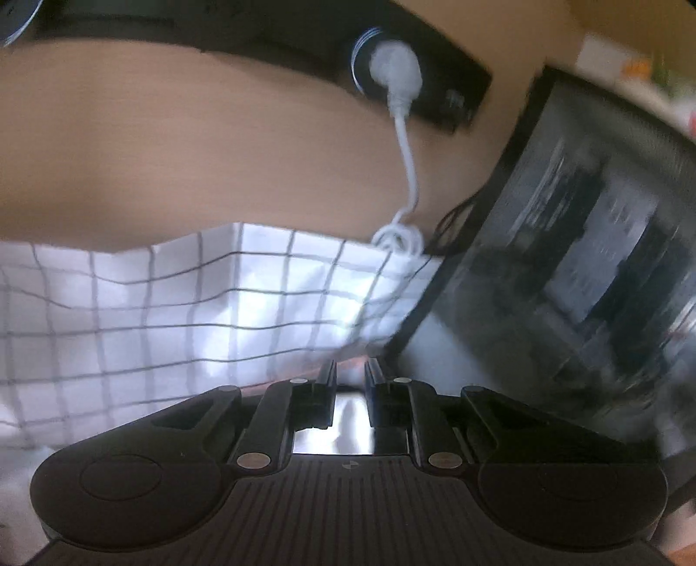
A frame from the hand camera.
> closer one? the spot at x=314, y=186 / the spot at x=128, y=122
spot at x=128, y=122
> closer one? the spot at x=224, y=181 / the spot at x=279, y=458
spot at x=279, y=458
> closer one? the spot at x=309, y=82 / the spot at x=549, y=52
spot at x=309, y=82
> What's the range from the camera to the spot at x=182, y=141? In metres, please. Leave out the unit.
0.196
> How far is it from the spot at x=314, y=186 over to the spot at x=549, y=52? In metres, please. Leave out the unit.
0.349
